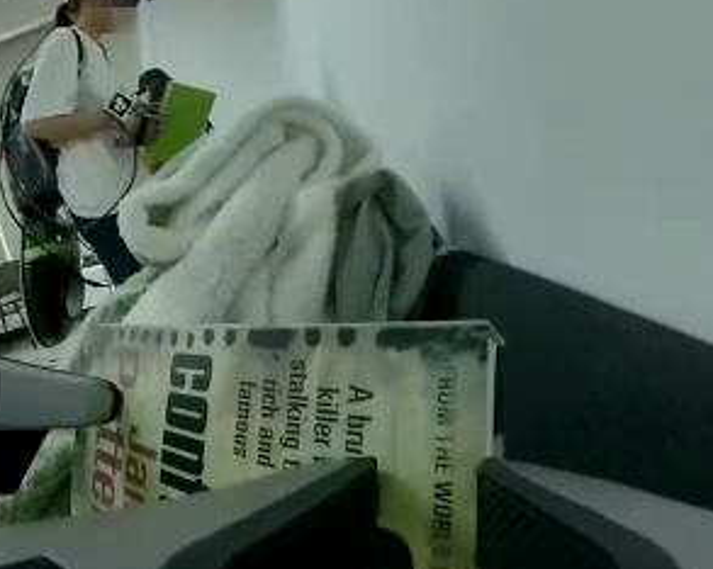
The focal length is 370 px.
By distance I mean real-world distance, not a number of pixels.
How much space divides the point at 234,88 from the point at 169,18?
79.1 cm

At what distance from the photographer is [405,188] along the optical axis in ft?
1.279

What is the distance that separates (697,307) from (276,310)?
339 millimetres

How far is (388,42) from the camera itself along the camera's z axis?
584mm

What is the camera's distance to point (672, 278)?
17.4cm

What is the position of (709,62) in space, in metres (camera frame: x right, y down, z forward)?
(0.182, -0.125, 0.123)

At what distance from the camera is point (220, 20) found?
8.287ft

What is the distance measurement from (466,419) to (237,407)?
10.8 cm

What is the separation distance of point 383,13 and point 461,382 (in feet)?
2.280

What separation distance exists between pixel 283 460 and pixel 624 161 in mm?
267

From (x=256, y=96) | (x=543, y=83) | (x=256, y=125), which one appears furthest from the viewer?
(x=256, y=96)

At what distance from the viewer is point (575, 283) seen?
0.261m

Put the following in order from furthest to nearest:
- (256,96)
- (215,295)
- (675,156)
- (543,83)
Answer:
(256,96), (215,295), (543,83), (675,156)

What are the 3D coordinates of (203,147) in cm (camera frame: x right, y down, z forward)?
(-17.6, -15.3, 40.3)

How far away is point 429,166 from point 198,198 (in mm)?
308

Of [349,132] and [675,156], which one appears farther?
[349,132]

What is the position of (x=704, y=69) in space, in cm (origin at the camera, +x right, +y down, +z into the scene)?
(18.1, -12.2, 12.7)

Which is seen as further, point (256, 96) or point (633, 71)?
point (256, 96)

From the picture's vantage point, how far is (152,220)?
37.1 centimetres

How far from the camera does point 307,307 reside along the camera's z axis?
13.93 inches

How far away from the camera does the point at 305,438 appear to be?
153 mm

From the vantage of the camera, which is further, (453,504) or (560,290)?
(560,290)

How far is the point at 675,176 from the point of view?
16.2cm
